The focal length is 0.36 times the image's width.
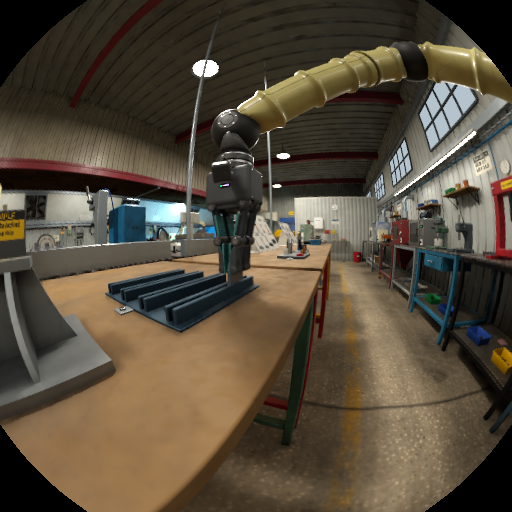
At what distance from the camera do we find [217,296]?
0.785 feet

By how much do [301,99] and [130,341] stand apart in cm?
40.3

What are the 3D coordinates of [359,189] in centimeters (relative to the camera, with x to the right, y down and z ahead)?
(626.5, -402.6, 946.9)

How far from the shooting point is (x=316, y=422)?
2.170 ft

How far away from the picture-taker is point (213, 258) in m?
0.835

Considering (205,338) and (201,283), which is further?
(201,283)

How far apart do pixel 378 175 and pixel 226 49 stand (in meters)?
6.535

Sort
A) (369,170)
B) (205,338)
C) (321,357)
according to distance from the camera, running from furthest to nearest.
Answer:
(369,170) > (321,357) > (205,338)

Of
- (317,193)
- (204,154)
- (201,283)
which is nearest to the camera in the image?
(201,283)

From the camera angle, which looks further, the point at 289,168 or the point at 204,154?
the point at 289,168

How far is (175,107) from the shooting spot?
10.518 ft

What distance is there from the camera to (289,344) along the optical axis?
0.513 feet

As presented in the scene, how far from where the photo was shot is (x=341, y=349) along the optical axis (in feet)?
4.412

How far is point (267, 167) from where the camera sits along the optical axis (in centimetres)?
793.5

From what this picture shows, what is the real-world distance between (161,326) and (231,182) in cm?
21.4

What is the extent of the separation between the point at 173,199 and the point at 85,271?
6.546 meters

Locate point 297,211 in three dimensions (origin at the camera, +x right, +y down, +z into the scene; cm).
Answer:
(177.7, -190.6, 761.8)

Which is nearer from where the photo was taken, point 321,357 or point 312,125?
point 321,357

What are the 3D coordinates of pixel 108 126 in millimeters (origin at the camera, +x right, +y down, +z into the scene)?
(-3443, -3022, 2548)

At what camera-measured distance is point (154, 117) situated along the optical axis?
3.355 metres

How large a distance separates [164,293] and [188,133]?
5.773m

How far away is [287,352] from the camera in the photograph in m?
0.152

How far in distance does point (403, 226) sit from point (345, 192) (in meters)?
8.287
